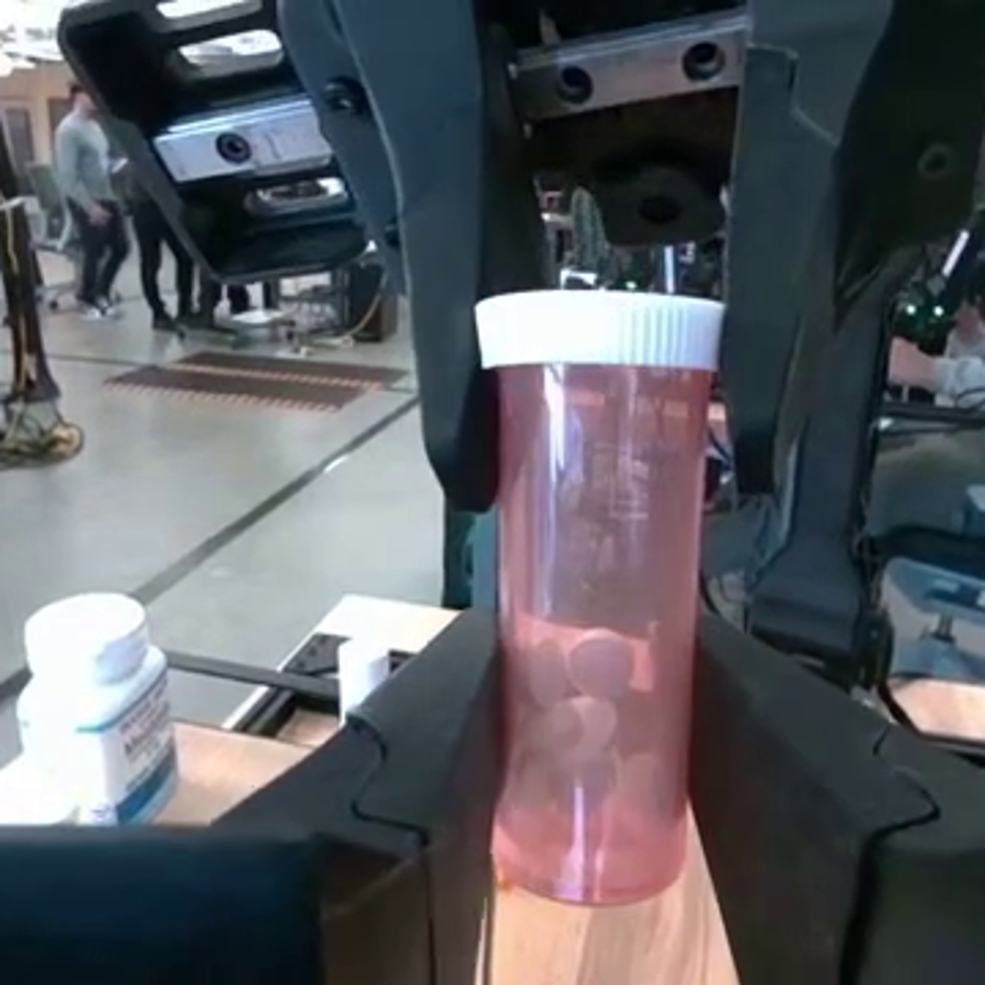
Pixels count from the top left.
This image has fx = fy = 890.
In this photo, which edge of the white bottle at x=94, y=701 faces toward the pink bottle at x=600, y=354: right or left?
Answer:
right
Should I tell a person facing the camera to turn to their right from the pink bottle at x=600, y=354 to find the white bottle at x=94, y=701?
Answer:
yes
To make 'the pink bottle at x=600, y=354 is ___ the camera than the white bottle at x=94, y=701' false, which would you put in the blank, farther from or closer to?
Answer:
farther from
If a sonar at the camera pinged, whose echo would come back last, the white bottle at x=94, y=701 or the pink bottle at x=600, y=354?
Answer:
the white bottle
